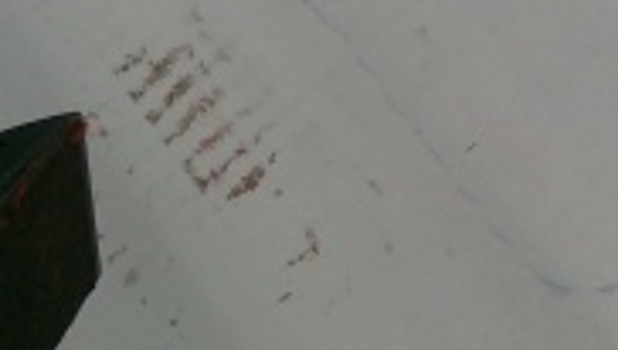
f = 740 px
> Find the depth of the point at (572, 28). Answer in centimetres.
30.8 centimetres
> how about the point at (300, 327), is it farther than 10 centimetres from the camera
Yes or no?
yes
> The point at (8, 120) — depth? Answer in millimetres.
331 millimetres
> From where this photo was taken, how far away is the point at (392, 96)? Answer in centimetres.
31.4 centimetres
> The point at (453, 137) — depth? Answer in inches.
12.2 inches
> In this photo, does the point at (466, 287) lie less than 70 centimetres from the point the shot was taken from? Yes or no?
yes
